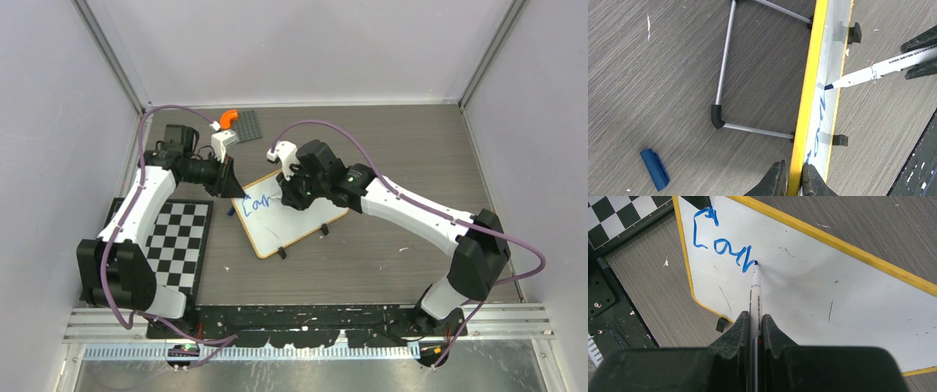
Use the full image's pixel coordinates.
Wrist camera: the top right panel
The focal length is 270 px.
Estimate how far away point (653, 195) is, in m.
0.268
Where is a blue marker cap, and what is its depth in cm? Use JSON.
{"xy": [654, 169], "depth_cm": 25.9}
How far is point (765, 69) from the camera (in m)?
0.316
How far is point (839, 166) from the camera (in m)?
0.370
